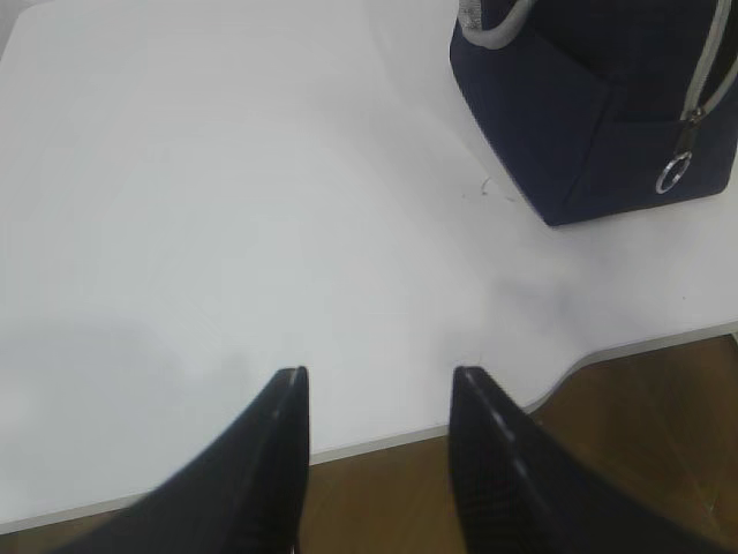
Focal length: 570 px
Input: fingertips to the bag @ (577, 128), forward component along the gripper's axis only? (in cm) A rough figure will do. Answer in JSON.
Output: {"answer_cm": 25}
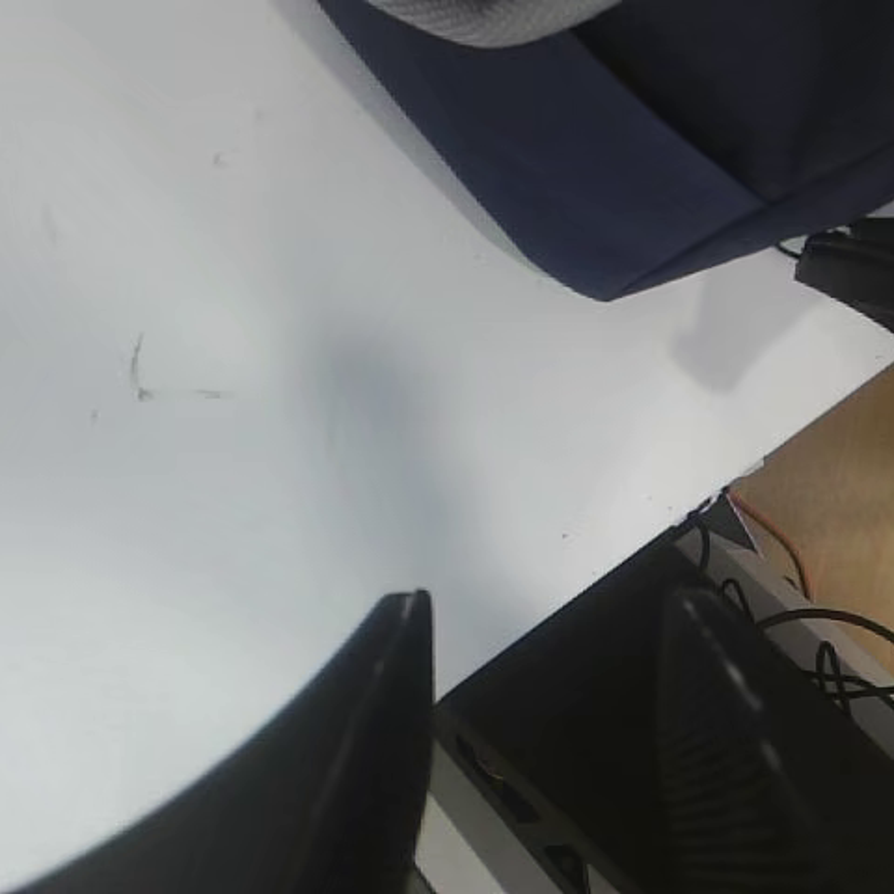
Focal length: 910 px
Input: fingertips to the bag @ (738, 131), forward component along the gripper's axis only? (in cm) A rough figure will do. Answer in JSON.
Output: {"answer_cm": 12}
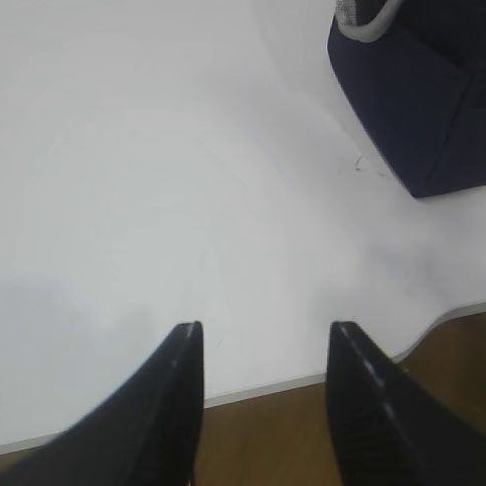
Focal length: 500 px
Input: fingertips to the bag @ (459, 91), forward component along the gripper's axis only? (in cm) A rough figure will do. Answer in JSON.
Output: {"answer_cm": 23}
